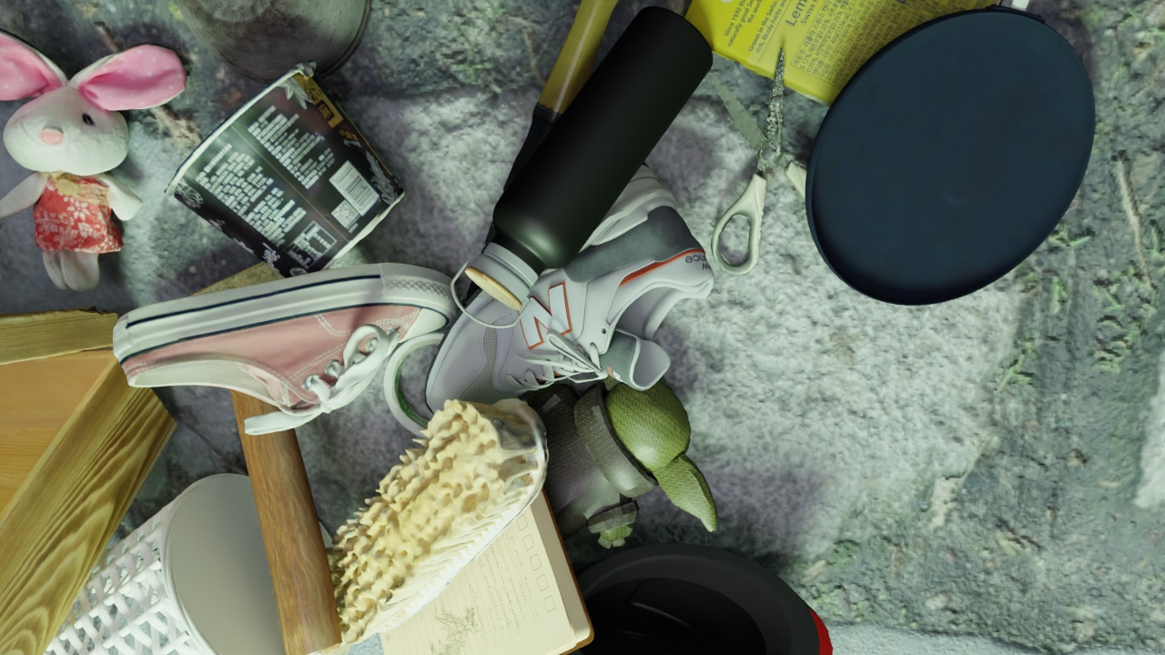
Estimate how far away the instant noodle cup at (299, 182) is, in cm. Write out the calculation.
Edge pixels: (166, 194), (315, 73)
Actual size parallel to the image plane ≈ 13.6 cm
Size in pixels = √((315 − 166)² + (194 − 73)²) = 192 px
Focal length ≈ 840 px
Distance = focal length × actual size / size in pixels = 840 × 13.6 / 192 = 59.5 cm
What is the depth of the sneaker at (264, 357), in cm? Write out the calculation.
Edge pixels: (127, 379), (456, 314)
Actual size parallel to the image plane ≈ 23.0 cm
Size in pixels = √((456 − 127)² + (379 − 314)²) = 335 px
Distance = focal length × actual size / size in pixels = 840 × 23.0 / 335 = 57.7 cm
